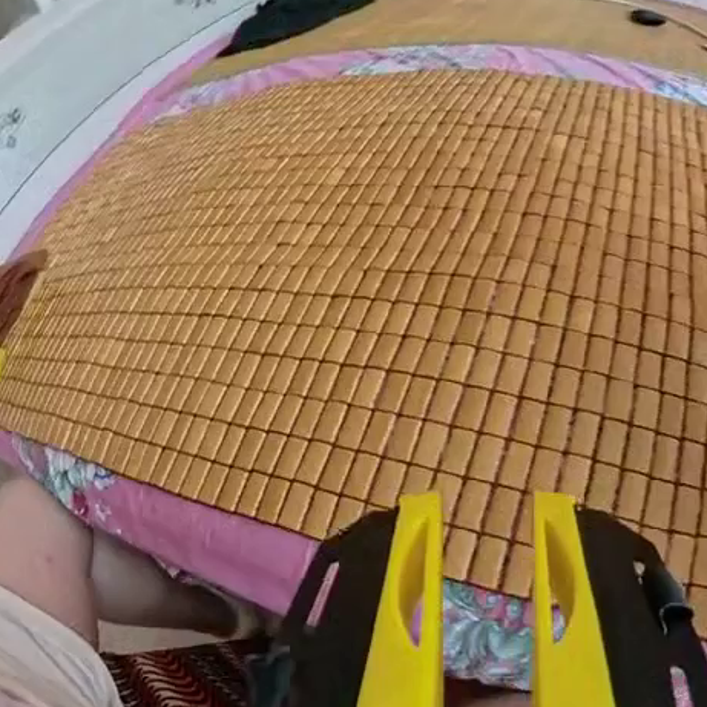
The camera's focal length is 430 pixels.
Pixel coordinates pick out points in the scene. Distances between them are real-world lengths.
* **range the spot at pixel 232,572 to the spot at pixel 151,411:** 21.1 centimetres
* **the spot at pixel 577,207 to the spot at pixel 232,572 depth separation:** 7.8 centimetres
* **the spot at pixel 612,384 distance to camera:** 32.2 centimetres
